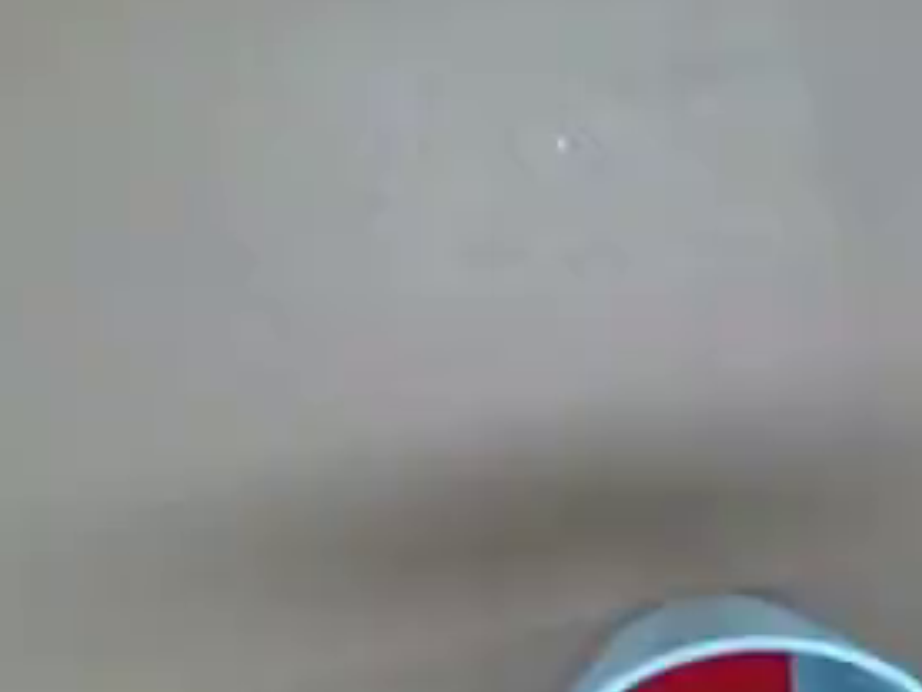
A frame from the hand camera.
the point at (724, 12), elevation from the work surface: 0.000 meters
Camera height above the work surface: 0.262 meters
